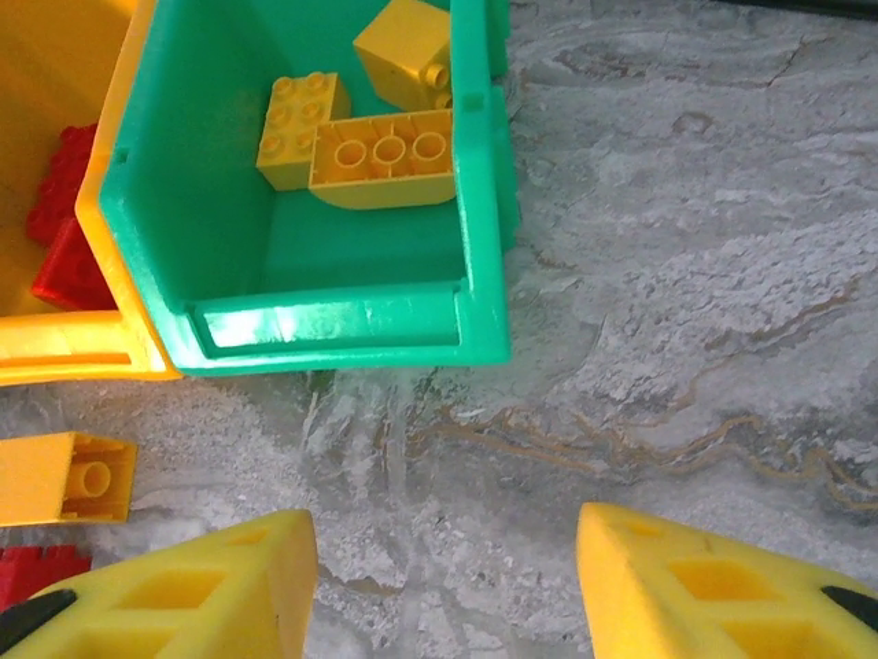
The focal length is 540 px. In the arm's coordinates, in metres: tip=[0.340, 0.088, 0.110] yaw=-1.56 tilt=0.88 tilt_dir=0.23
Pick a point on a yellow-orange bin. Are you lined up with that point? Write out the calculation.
Yellow-orange bin: at (62, 48)
Going straight down, the gripper lands at: (519, 546)
Error right in the picture ≈ -0.200 m
Error up in the picture ≈ 0.231 m
Picture right, in the arm's axes = (cos(yaw), sin(yaw)) = (cos(-1.56), sin(-1.56)) = (0.011, -1.000)
Picture up, in the arm's axes = (-sin(yaw), cos(yaw)) = (1.000, 0.011)
Move = error right × picture right + error up × picture up = -0.200 × (0.011, -1.000) + 0.231 × (1.000, 0.011) = (0.229, 0.203) m
Goal = tip + move = (0.340, 0.088) + (0.229, 0.203) = (0.569, 0.291) m
Length of the move = √(0.229² + 0.203²) = 0.306 m
Lined up (within 0.02 m)? 0.306 ≥ 0.02, so no
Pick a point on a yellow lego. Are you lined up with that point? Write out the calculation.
Yellow lego: at (316, 99)
Going straight down, the gripper lands at: (519, 546)
Error right in the picture ≈ -0.071 m
Error up in the picture ≈ 0.185 m
Picture right, in the arm's axes = (cos(yaw), sin(yaw)) = (cos(-1.56), sin(-1.56)) = (0.011, -1.000)
Picture up, in the arm's axes = (-sin(yaw), cos(yaw)) = (1.000, 0.011)
Move = error right × picture right + error up × picture up = -0.071 × (0.011, -1.000) + 0.185 × (1.000, 0.011) = (0.184, 0.073) m
Goal = tip + move = (0.340, 0.088) + (0.184, 0.073) = (0.524, 0.161) m
Length of the move = √(0.184² + 0.073²) = 0.198 m
Lined up (within 0.02 m)? 0.198 ≥ 0.02, so no
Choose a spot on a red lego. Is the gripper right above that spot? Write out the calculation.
Red lego: at (29, 569)
Going straight down, the gripper lands at: (519, 546)
Error right in the picture ≈ -0.170 m
Error up in the picture ≈ -0.004 m
Picture right, in the arm's axes = (cos(yaw), sin(yaw)) = (cos(-1.56), sin(-1.56)) = (0.011, -1.000)
Picture up, in the arm's axes = (-sin(yaw), cos(yaw)) = (1.000, 0.011)
Move = error right × picture right + error up × picture up = -0.170 × (0.011, -1.000) + (-0.004) × (1.000, 0.011) = (-0.006, 0.170) m
Goal = tip + move = (0.340, 0.088) + (-0.006, 0.170) = (0.334, 0.258) m
Length of the move = √((-0.006)² + 0.170²) = 0.170 m
Lined up (within 0.02 m)? 0.170 ≥ 0.02, so no
